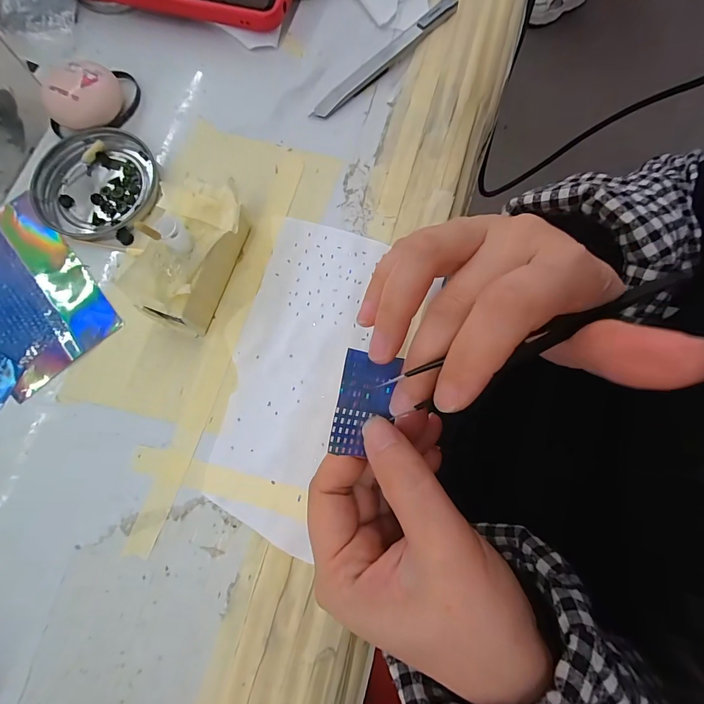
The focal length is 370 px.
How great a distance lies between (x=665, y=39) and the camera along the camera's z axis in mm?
1352

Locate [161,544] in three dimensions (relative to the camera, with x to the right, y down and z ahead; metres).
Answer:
(-0.102, 0.104, 0.198)

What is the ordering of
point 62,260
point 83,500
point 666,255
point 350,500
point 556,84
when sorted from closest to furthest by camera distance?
1. point 350,500
2. point 666,255
3. point 83,500
4. point 62,260
5. point 556,84

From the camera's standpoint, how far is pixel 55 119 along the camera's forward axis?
245 millimetres

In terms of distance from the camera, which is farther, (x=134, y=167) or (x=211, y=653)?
(x=134, y=167)

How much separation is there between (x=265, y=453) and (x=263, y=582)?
0.064 meters

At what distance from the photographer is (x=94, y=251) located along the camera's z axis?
0.773ft

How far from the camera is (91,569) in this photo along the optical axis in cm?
19.5

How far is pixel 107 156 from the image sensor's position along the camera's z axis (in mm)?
249

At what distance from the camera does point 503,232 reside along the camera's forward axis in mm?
144

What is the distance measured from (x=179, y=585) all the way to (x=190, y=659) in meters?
0.034

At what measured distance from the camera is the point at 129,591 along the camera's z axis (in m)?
0.193

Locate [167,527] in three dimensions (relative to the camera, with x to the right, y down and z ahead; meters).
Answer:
(-0.100, 0.095, 0.200)

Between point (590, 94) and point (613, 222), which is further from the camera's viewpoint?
point (590, 94)

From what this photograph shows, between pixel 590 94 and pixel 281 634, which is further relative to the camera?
pixel 590 94

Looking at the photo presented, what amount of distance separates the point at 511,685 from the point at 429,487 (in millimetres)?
75

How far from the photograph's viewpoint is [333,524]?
0.152 m

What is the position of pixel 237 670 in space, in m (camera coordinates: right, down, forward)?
(-0.056, 0.155, 0.179)

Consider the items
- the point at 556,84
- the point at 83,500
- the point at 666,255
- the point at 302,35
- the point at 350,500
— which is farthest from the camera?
the point at 556,84

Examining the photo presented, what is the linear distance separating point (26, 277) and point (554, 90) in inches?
68.52

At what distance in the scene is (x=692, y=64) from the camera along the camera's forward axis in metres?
1.405

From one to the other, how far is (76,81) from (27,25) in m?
0.094
